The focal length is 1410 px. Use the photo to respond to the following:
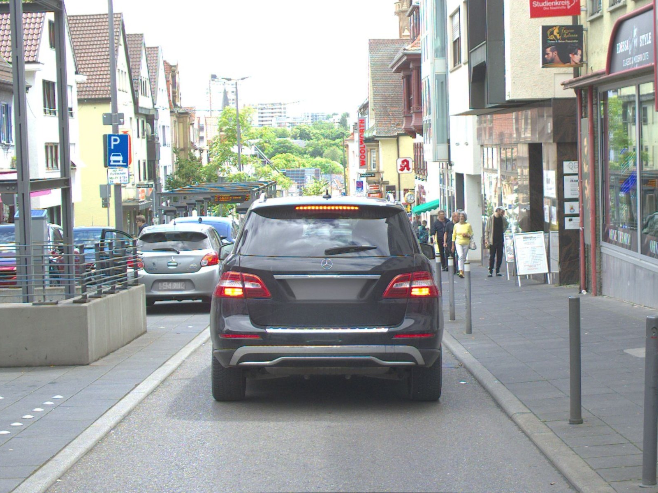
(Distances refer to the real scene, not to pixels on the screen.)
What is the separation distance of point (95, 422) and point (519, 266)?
22.1 m

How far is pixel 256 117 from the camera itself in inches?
2504

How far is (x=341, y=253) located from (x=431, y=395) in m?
1.45

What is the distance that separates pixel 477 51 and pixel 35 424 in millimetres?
26963

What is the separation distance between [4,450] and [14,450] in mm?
96

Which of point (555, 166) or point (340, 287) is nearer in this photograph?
point (340, 287)

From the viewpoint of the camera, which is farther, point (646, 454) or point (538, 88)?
point (538, 88)

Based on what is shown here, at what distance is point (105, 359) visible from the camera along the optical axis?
15.0 m

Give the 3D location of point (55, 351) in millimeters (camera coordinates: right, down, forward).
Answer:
(-2819, 1083, 14593)

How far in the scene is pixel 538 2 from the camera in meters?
27.3

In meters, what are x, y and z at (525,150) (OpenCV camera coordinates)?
(4.76, -2.32, 34.07)

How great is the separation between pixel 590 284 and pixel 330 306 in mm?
17458

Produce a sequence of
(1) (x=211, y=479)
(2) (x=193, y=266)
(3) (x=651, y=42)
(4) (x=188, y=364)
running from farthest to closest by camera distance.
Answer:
1. (2) (x=193, y=266)
2. (3) (x=651, y=42)
3. (4) (x=188, y=364)
4. (1) (x=211, y=479)

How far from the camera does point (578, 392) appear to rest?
1215 centimetres

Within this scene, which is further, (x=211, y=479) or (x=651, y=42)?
(x=651, y=42)

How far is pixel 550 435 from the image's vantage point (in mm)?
9989

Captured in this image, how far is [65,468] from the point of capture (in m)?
8.63

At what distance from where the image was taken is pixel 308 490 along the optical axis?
8.14m

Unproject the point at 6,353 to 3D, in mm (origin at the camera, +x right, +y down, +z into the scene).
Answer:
(-3328, 1095, 14608)

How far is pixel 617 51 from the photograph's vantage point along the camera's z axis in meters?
22.2

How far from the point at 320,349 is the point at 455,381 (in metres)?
3.10

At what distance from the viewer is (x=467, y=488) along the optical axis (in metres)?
8.19

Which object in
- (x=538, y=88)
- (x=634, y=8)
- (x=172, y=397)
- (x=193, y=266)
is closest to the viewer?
(x=172, y=397)
